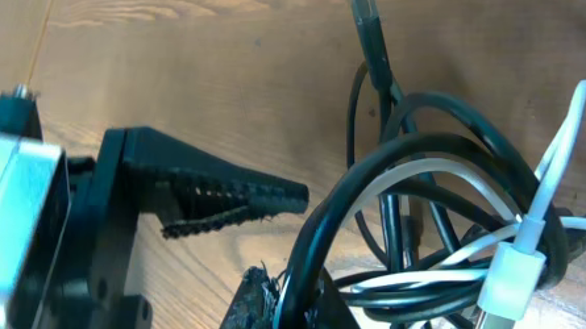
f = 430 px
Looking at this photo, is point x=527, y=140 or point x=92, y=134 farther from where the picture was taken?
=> point x=92, y=134
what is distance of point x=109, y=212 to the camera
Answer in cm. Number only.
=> 15.2
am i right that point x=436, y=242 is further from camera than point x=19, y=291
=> Yes.
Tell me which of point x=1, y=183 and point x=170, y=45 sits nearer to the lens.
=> point x=1, y=183
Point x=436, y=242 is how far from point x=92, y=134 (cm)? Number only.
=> 51.8
